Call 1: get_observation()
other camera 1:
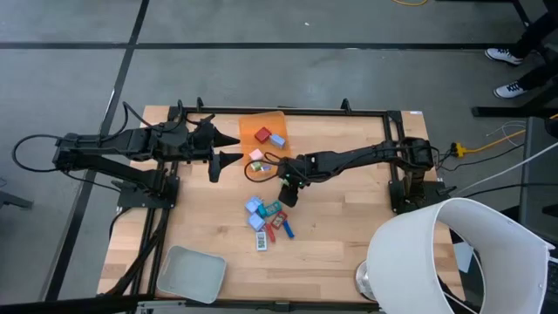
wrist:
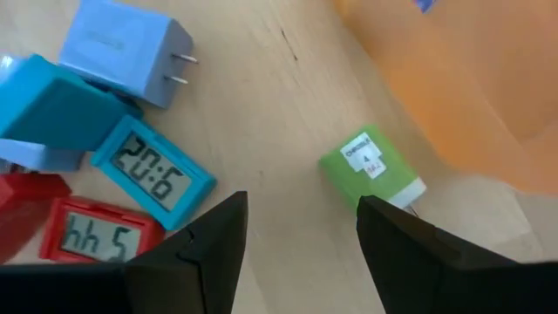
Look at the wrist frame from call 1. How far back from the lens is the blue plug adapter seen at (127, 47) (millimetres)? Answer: 144 mm
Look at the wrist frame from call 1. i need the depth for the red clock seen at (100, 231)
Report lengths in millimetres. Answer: 150 mm
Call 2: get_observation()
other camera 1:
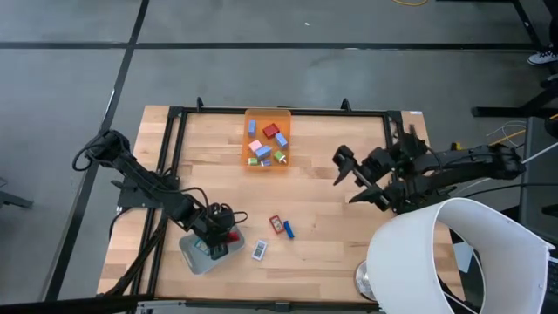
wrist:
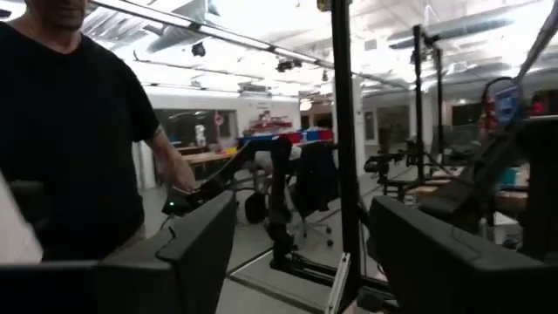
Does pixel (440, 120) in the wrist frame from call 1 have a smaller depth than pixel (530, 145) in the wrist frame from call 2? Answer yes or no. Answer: Yes
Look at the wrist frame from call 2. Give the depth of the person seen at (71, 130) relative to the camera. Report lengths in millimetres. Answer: 601 mm
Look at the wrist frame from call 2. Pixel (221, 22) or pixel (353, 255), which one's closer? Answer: Pixel (353, 255)
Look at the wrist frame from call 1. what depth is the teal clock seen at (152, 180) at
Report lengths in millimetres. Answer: 149 mm
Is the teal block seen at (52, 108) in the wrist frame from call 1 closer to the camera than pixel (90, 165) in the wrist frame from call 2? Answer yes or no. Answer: Yes
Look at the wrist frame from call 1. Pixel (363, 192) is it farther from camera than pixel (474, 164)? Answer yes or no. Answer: No
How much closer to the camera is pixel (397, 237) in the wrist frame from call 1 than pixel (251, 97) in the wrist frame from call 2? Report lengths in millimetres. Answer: 5307 mm
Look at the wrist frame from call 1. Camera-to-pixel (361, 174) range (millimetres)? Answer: 118 mm
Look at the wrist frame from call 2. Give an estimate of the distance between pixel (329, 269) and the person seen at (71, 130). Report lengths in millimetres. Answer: 735 mm
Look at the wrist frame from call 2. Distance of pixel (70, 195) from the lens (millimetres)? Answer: 610 mm
